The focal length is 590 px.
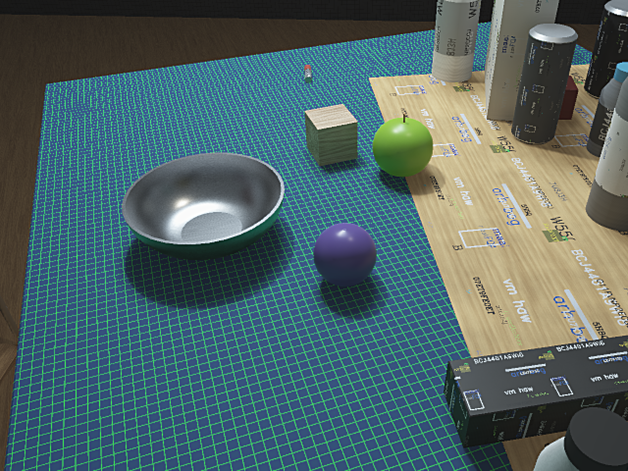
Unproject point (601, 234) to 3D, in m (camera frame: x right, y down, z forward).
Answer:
(0.287, -0.001, 0.575)

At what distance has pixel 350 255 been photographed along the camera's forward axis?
1.634 feet

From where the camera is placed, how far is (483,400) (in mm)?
388

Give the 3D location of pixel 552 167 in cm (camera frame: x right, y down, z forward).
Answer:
(27.8, -8.0, 67.3)

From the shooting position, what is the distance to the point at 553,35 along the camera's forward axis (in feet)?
2.080

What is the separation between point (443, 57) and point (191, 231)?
0.467 m

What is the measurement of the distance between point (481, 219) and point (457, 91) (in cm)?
30.3

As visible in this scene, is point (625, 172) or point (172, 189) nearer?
point (625, 172)

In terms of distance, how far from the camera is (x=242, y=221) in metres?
0.612

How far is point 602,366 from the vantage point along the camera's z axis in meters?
0.404

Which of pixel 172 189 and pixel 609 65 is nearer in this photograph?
pixel 172 189

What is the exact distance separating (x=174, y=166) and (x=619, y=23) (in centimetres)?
58.0

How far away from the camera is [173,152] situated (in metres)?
0.734

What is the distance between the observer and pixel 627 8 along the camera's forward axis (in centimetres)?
73.1

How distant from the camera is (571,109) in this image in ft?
2.457

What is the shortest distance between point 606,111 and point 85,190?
595 millimetres
